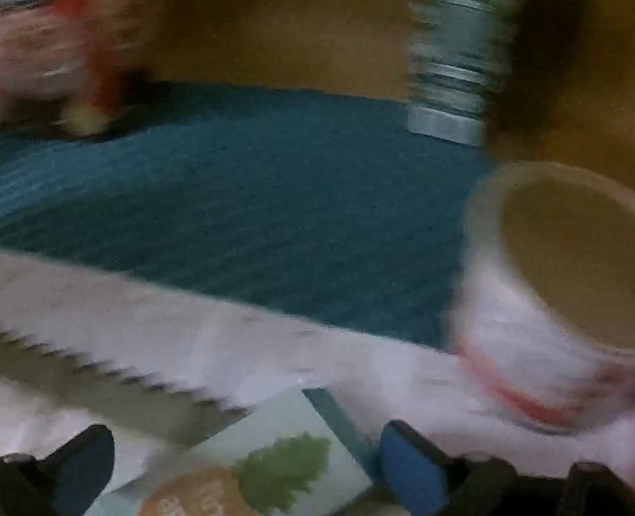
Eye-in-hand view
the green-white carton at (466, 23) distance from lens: 9.2 in
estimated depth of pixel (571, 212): 6.2 in
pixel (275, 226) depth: 8.6 in
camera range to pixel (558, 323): 5.1 in
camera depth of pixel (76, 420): 6.0 in
